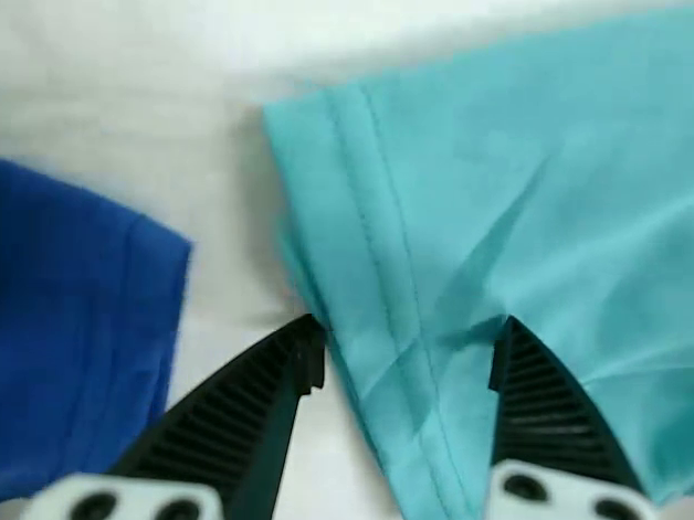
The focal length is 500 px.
1. Is it pixel (367, 423) or pixel (395, 95) that's farther from the camera? Reply in plain English.
Looks like pixel (367, 423).
2. Let me know the depth of pixel (614, 199). Report lengths in cm. Roughly is fine. Reply in plain English.
The camera is 11 cm from pixel (614, 199).
3. What is the depth value of pixel (689, 116) in cm? Roughly is fine. Reply in plain English.
Pixel (689, 116) sits about 10 cm away.
4. For the log: distance between pixel (367, 423) and pixel (243, 198) in cm? Roughly is fine. Reply in plain English.
Roughly 7 cm.
5. Tell me the distance between the camera and pixel (132, 176). Report lengths in cm. Roughly is fine. Reply in plain English.
11 cm from the camera.
